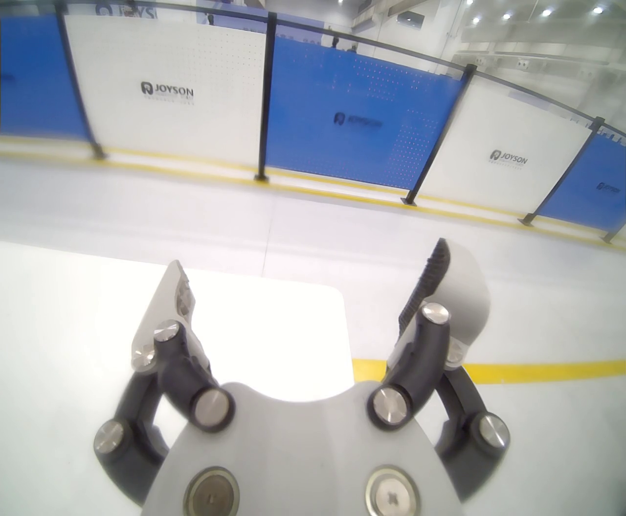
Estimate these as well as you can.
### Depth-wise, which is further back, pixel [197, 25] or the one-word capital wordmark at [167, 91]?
the one-word capital wordmark at [167, 91]

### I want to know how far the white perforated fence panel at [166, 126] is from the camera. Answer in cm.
190.5 cm

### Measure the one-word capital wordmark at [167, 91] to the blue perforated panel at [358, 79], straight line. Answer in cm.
144.4 cm

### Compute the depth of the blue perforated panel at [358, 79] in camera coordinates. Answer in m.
1.686 m

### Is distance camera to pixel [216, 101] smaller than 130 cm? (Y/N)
N

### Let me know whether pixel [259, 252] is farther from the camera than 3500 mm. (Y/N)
N

